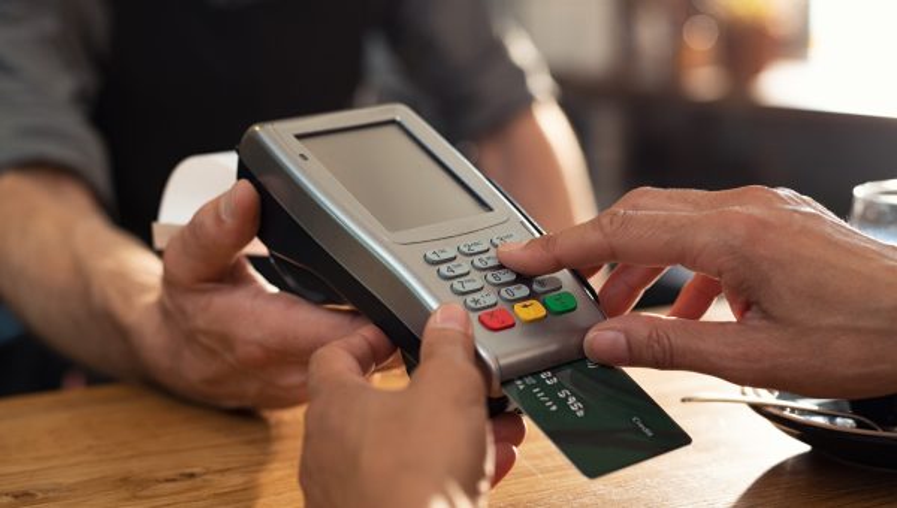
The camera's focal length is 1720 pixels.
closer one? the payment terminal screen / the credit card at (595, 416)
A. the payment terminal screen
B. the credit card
B. the credit card

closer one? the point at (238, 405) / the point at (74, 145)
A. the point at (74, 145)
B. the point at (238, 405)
B. the point at (238, 405)

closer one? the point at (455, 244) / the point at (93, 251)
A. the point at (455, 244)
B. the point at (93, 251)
A. the point at (455, 244)

